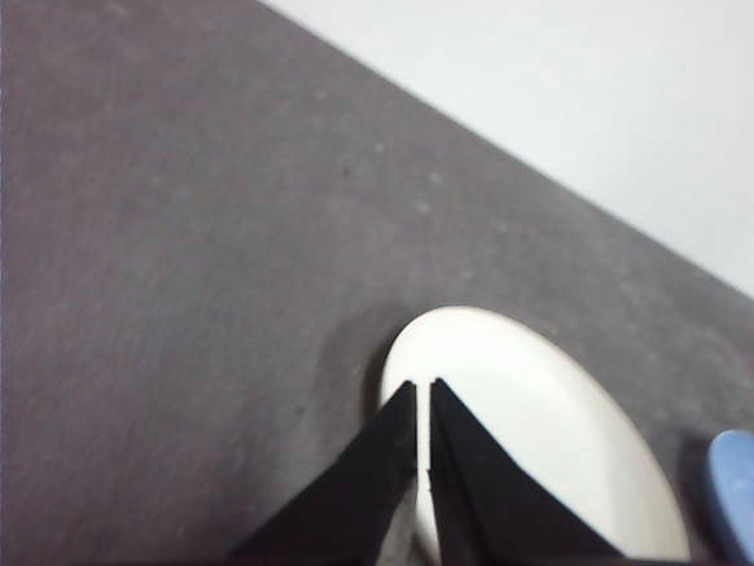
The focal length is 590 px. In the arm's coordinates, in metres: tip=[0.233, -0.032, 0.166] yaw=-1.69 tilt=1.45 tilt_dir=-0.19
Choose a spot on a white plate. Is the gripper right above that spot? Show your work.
White plate: at (544, 424)
Spot straight below the gripper: below the picture
Gap right in the picture ≈ 0.166 m
Gap up in the picture ≈ 0.191 m
Picture right, in the arm's axes = (cos(yaw), sin(yaw)) = (cos(-1.69), sin(-1.69)) = (-0.119, -0.993)
Picture up, in the arm's axes = (-sin(yaw), cos(yaw)) = (0.993, -0.119)
Move = gap right * picture right + gap up * picture up = 0.166 * (-0.119, -0.993) + 0.191 * (0.993, -0.119) = (0.170, -0.188) m
Goal = tip + move = (0.233, -0.032) + (0.170, -0.188) = (0.403, -0.220) m
Distance to move = sqrt(0.170^2 + (-0.188)^2) = 0.253 m
Lined up (within 0.02 m)? 0.253 >= 0.02, so no
